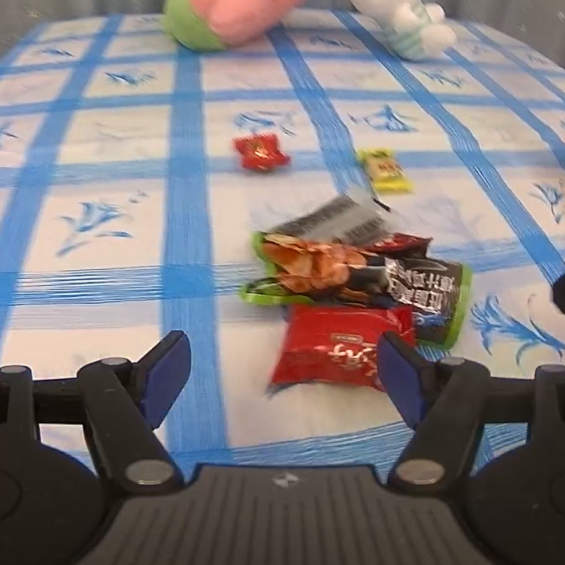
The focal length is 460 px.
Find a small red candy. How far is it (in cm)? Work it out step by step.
Location: (260, 151)
Endpoints: (238, 157), (282, 149)
Size in the image = sqrt((282 - 238)^2 + (157 - 149)^2) = 45 px
True size: about 3.3 cm
Distance from the camera = focal length * true size / size in the image = 460 * 3.3 / 45 = 33.7 cm
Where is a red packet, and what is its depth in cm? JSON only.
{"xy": [334, 353], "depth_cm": 18.8}
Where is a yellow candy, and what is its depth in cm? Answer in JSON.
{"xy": [384, 170], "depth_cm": 32.9}
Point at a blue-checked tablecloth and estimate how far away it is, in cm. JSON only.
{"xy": [49, 232], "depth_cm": 26.5}
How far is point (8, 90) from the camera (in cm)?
40.7
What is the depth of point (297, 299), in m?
0.22
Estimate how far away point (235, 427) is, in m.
0.19
